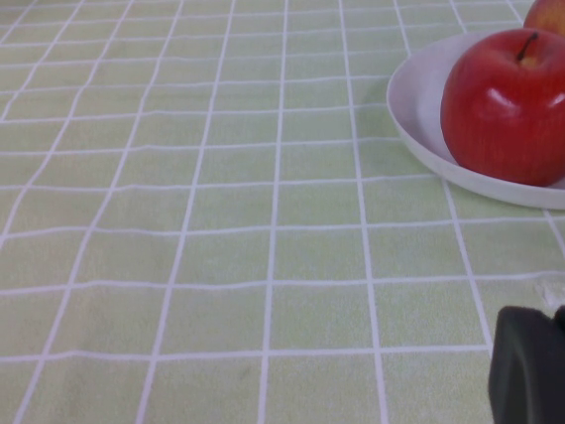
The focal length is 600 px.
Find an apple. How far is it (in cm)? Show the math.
Location: (525, 99)
Opposite edges: (505, 180), (542, 30)
Apparent span = sqrt((542 - 505)^2 + (180 - 30)^2) = 154 px
Physical span: about 7.7 cm
Distance from the camera = focal length * physical span / apparent span = 600 * 7.7 / 154 = 30.0 cm
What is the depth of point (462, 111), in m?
0.30
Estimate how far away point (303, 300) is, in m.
0.28
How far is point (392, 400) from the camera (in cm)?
24.1
